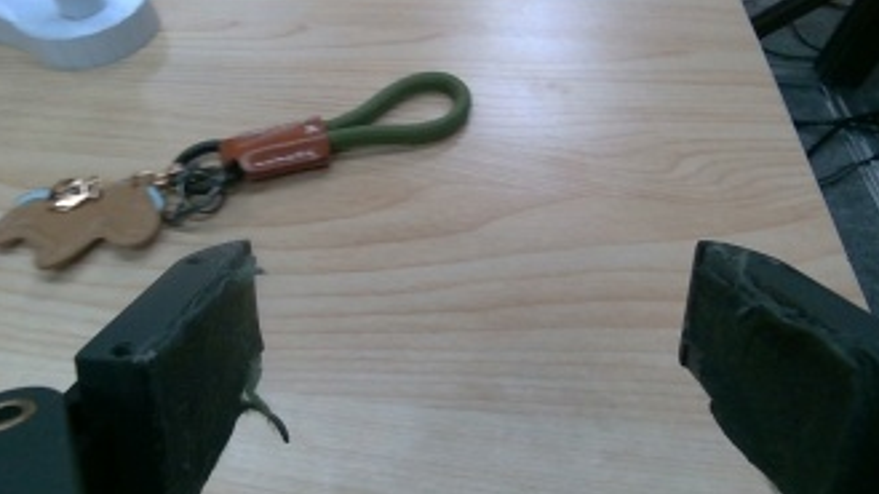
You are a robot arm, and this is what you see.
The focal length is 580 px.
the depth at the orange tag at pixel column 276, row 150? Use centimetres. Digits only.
21.1
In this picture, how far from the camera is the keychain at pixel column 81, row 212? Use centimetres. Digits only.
20.2
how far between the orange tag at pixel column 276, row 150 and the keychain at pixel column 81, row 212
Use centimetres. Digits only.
7.1
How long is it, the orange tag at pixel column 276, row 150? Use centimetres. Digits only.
3.7
